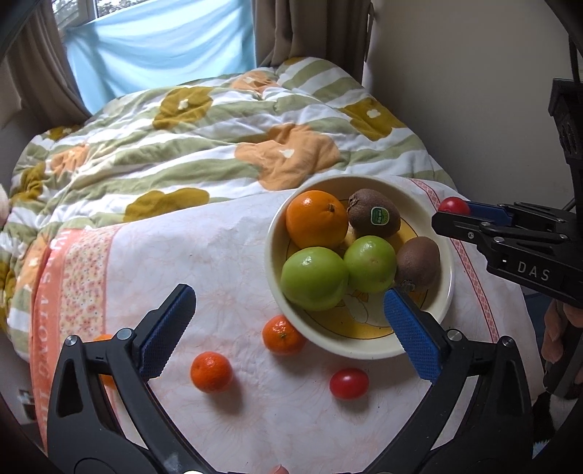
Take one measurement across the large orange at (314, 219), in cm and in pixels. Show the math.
Real span ≈ 5.7 cm
Edges: (285, 219), (347, 219)
Apparent span = 347 − 285 = 62 px
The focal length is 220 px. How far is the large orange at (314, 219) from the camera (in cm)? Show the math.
Distance = focal length × real span / apparent span = 220 × 5.7 / 62 = 20.2 cm
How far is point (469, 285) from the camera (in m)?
0.210
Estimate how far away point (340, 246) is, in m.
0.230
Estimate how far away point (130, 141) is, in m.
0.618
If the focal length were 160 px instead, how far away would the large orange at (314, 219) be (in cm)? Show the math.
Distance = focal length × real span / apparent span = 160 × 5.7 / 62 = 14.7 cm
